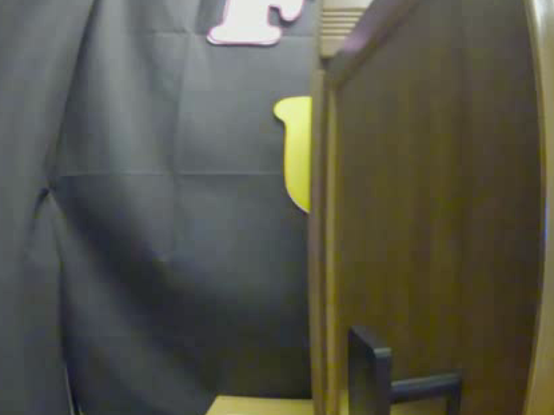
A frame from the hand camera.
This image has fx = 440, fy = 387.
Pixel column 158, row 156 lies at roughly 86 cm from the camera.
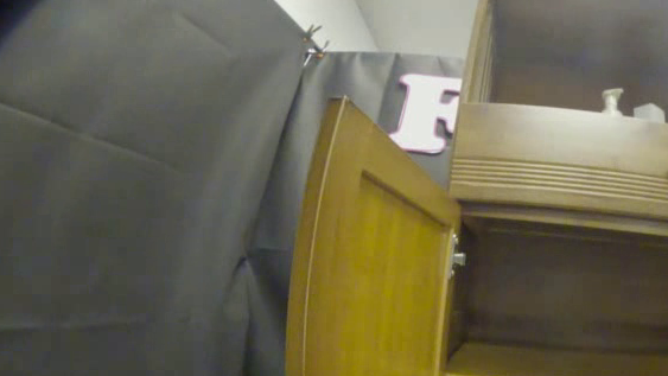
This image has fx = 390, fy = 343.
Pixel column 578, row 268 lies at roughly 59 cm from the camera.
